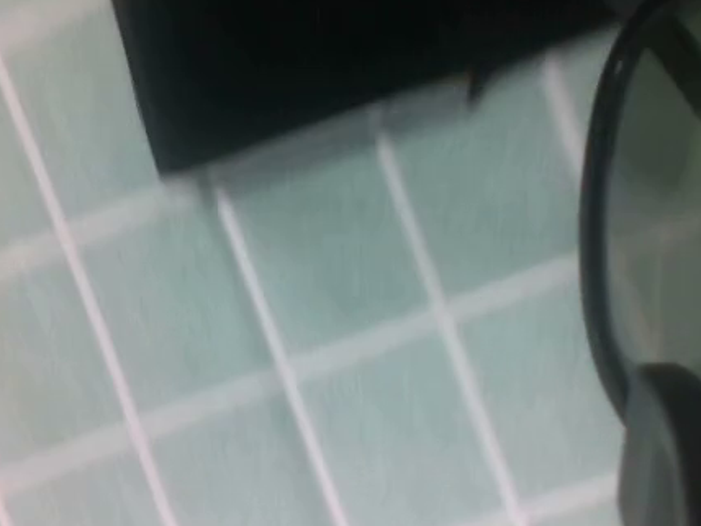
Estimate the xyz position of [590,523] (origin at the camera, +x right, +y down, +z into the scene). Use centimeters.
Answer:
(5.5, 6.0, 23.1)

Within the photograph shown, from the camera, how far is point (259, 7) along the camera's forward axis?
0.208 metres

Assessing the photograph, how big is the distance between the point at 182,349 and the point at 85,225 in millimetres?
37

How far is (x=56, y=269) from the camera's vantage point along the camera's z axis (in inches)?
9.25

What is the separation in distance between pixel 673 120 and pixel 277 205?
0.091 m

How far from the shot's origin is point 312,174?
231 mm

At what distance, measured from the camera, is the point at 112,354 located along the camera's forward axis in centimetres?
23.6

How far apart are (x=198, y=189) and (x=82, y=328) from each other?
43 millimetres

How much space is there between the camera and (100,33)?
0.228m

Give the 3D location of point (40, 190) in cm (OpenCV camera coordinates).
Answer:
(-7.3, -1.7, 23.4)

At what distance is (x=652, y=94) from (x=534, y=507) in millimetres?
98

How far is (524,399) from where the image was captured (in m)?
0.231

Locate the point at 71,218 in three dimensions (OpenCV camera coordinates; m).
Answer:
(-0.065, -0.010, 0.233)

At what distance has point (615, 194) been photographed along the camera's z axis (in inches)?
8.87

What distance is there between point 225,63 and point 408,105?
44mm

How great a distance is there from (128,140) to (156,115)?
0.024m

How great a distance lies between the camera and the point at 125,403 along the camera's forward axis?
23.7cm

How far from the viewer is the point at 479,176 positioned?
0.751ft
